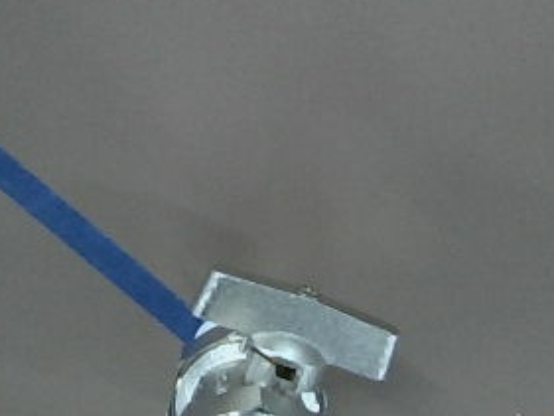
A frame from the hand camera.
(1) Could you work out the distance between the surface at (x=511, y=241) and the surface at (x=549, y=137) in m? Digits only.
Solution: 0.032
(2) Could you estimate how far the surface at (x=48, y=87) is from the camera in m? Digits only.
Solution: 0.251
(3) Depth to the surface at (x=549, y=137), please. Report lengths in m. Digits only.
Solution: 0.260
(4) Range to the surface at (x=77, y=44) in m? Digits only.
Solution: 0.248
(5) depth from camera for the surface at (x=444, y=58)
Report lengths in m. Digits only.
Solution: 0.253
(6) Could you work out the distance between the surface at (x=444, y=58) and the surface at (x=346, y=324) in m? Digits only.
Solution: 0.078
